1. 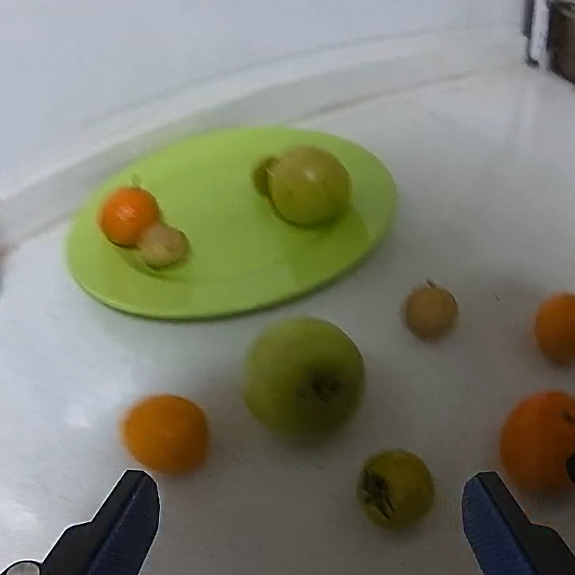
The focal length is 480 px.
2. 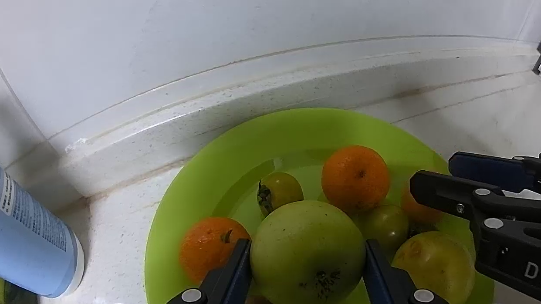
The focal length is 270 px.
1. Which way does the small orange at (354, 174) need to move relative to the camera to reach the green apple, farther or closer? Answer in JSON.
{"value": "closer"}
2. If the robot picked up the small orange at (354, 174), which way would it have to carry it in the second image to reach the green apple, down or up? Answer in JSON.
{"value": "down"}
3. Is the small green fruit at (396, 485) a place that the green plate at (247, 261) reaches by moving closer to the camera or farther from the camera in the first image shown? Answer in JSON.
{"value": "closer"}
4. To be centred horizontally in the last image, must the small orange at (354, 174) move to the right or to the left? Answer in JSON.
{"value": "left"}
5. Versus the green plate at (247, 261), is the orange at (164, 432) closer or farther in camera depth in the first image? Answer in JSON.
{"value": "closer"}
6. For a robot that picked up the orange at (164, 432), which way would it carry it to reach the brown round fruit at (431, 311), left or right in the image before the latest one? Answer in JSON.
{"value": "right"}
